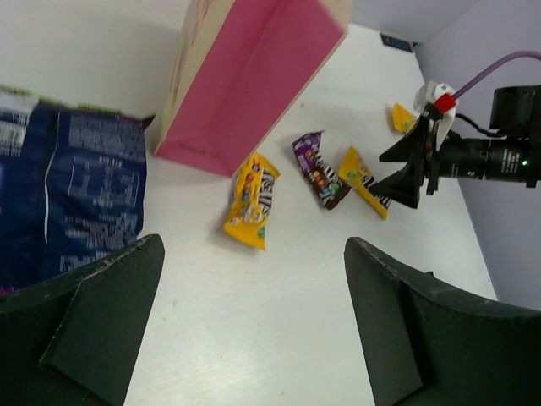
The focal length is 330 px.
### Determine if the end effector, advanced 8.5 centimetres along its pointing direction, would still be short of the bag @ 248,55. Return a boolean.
true

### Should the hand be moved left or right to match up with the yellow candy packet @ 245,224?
left

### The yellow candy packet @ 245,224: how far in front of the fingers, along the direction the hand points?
16.3 centimetres

